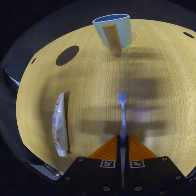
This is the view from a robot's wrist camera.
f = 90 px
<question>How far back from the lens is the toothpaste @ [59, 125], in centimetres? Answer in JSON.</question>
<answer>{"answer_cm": 15.7}</answer>
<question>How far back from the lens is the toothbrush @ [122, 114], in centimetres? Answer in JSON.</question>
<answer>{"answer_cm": 13.4}</answer>
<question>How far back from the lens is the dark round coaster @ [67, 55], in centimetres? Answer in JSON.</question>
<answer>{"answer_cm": 23.6}</answer>
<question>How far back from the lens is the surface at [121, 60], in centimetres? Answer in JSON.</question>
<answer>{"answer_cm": 16.5}</answer>
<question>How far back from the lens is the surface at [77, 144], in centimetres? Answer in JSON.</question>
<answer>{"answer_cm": 15.9}</answer>
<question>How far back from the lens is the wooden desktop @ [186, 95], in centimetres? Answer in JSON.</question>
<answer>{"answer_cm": 10.0}</answer>
